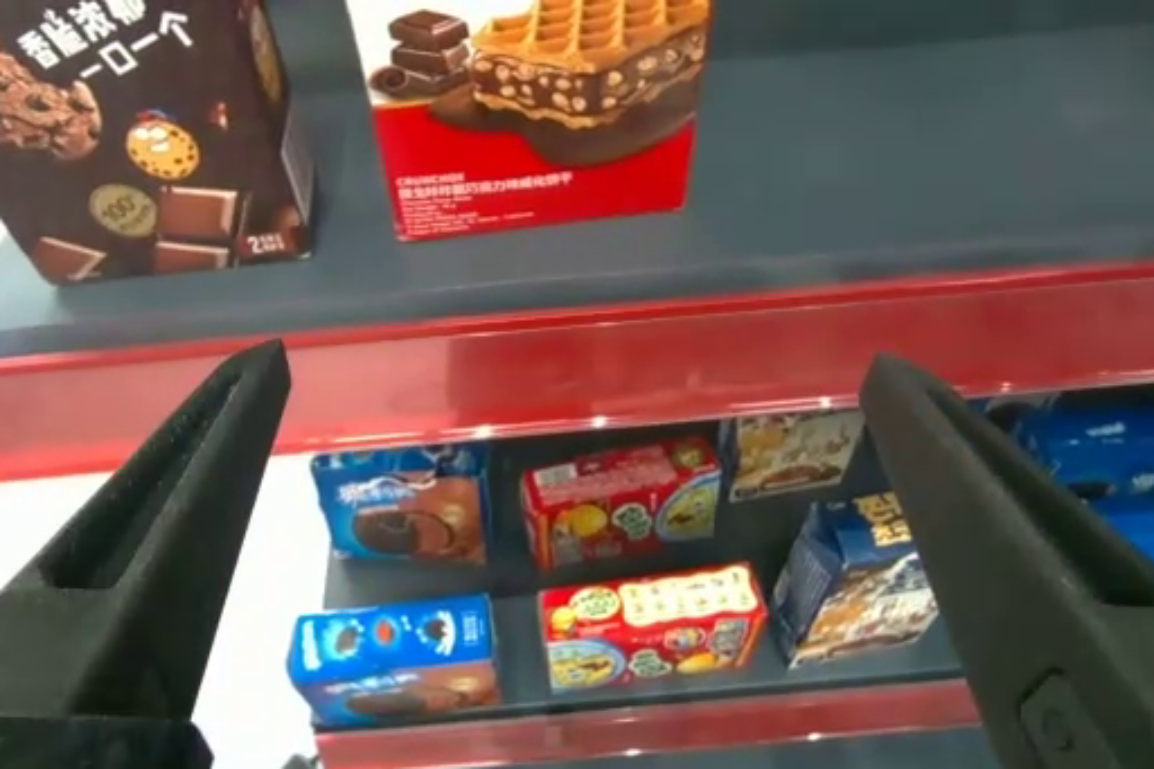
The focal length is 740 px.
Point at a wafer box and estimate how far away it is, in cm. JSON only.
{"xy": [533, 91], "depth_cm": 24.4}
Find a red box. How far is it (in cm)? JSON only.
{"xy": [634, 630], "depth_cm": 51.1}
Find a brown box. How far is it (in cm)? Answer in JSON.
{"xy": [102, 104], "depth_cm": 24.3}
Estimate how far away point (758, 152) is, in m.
0.305
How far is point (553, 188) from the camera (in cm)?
27.0
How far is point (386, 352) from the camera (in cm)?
25.1
